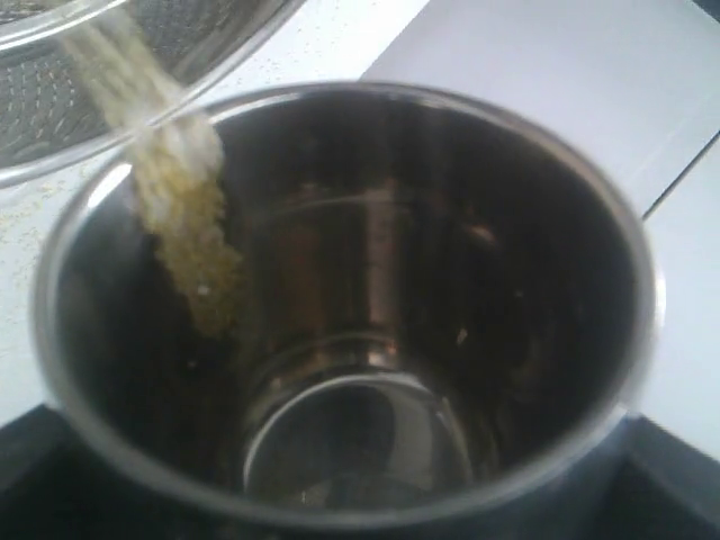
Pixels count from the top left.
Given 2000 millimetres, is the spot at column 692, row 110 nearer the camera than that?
Yes
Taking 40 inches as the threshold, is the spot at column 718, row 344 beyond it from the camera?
No
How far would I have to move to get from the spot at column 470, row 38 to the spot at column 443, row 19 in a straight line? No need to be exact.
~6 centimetres
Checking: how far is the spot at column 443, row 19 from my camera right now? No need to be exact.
~94 centimetres
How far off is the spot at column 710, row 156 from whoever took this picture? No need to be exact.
~86 centimetres
